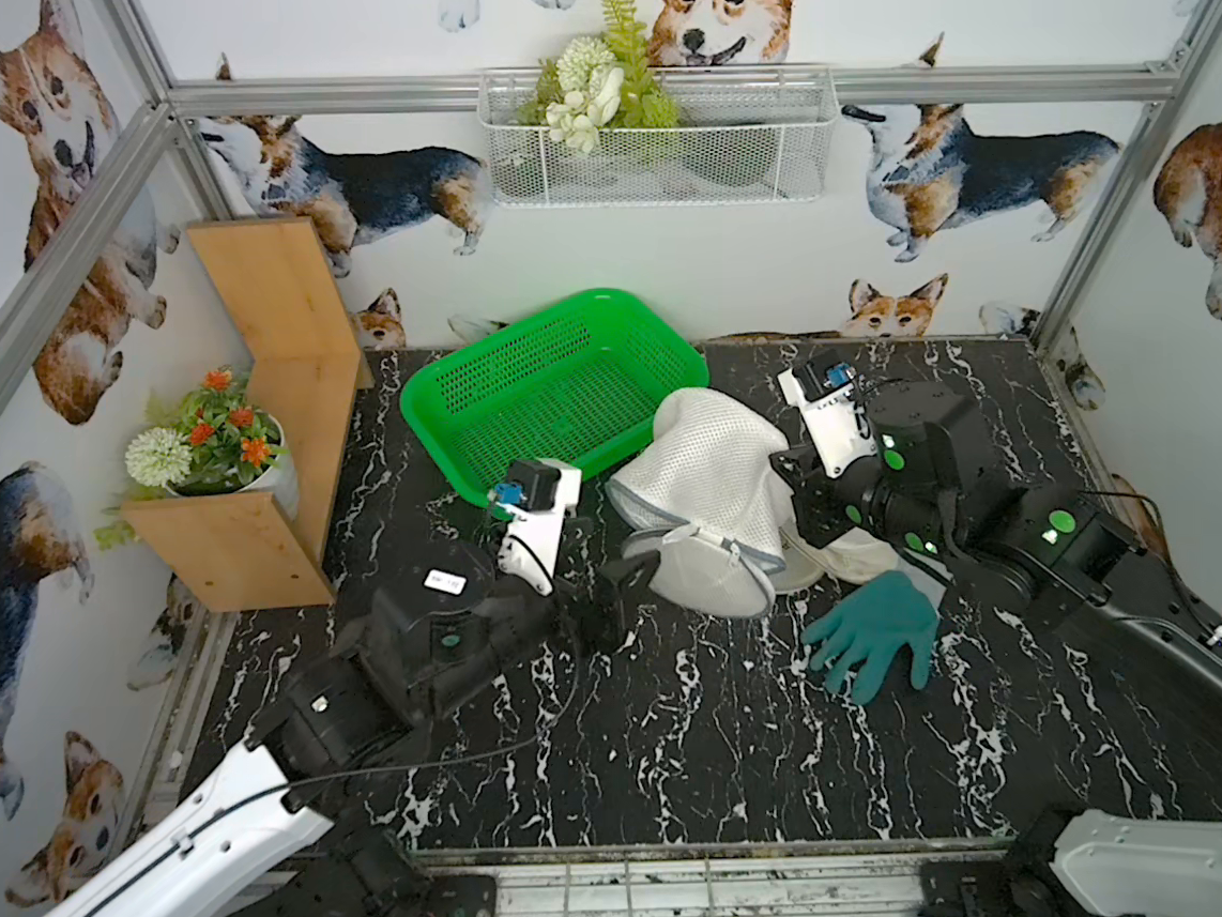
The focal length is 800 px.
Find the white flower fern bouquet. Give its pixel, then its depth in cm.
(613, 80), 79.5 cm
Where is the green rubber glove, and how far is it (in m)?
(888, 611), 0.945 m
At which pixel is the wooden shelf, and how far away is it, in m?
(262, 546), 0.857 m
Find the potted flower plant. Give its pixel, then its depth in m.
(214, 440), 0.842 m
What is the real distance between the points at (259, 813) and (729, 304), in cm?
94.6
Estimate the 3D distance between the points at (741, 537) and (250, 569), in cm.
55.6
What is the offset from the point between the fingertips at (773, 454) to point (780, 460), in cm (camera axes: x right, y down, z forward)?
0.2, 0.4, -2.5
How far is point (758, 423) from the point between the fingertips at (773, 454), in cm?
3.6
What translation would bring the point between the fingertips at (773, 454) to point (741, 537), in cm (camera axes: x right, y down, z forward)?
-2.7, 7.8, 1.7
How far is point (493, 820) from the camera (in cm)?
81.6
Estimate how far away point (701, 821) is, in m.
0.81
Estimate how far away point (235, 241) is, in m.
1.00
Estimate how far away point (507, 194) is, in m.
0.92
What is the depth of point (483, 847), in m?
0.80
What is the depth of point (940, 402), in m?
0.52
